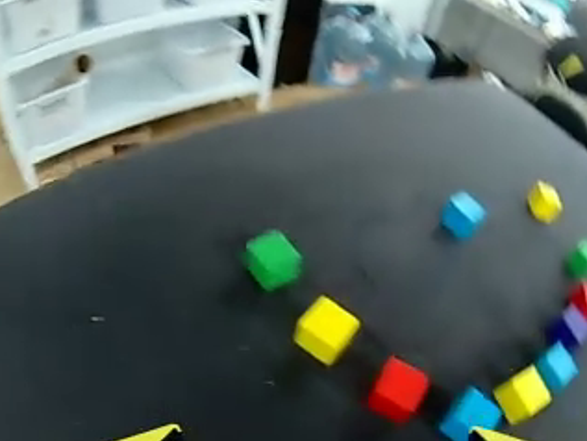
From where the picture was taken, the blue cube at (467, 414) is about 22.1 cm away.
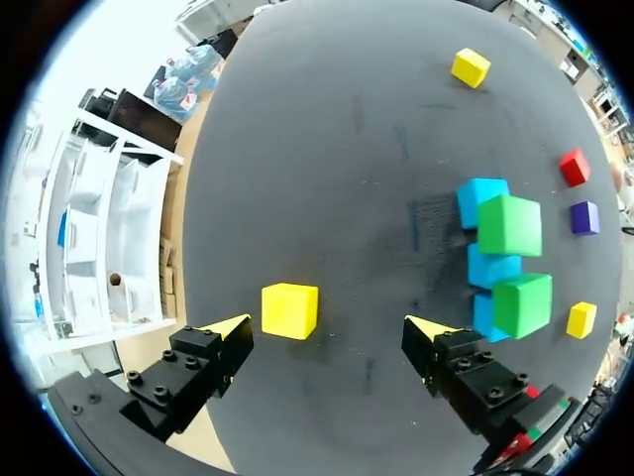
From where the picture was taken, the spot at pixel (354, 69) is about 15.7 cm away.
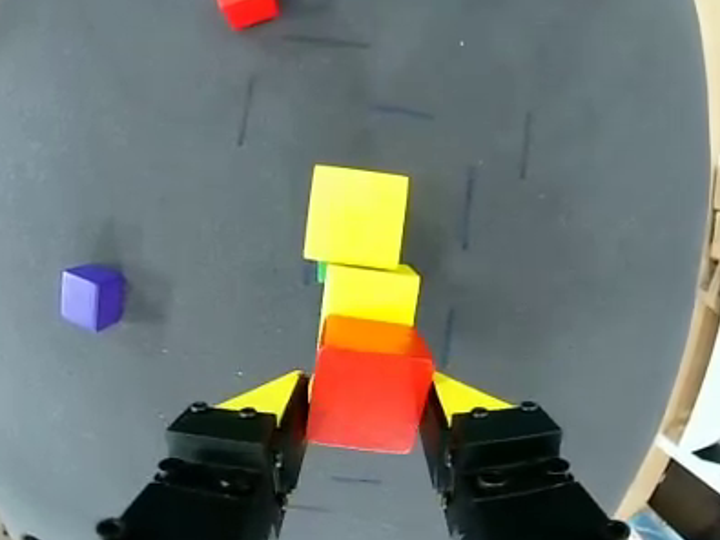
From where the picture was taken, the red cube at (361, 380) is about 9.1 cm away.
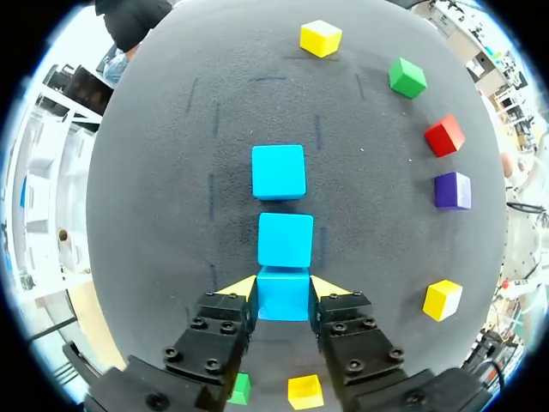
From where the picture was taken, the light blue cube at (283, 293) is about 9.4 cm away.
